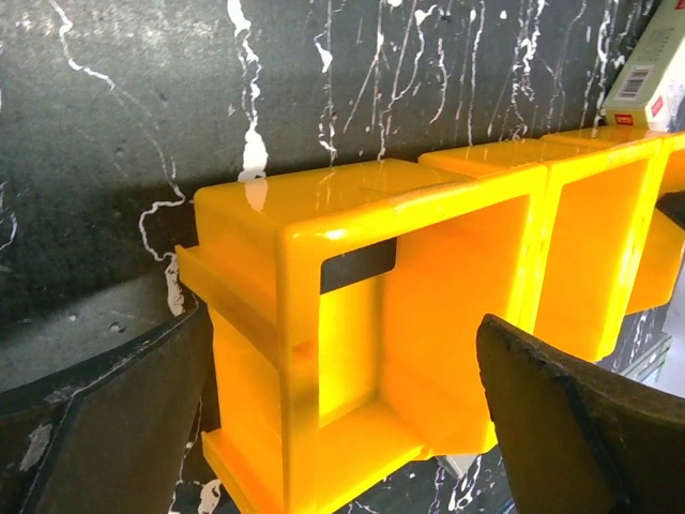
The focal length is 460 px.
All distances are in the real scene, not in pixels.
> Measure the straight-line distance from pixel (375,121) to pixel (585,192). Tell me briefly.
Roughly 0.143m.
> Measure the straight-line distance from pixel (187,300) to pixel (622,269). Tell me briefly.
Roughly 0.246m.
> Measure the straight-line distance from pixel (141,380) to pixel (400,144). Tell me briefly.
Roughly 0.172m.
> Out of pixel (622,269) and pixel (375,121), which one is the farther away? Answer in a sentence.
Pixel (622,269) is further.
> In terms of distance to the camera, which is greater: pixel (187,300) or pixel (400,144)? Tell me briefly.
pixel (400,144)
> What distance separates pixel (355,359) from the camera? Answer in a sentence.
It's roughly 0.257m from the lens.
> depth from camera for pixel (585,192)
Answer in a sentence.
The depth is 0.272m.
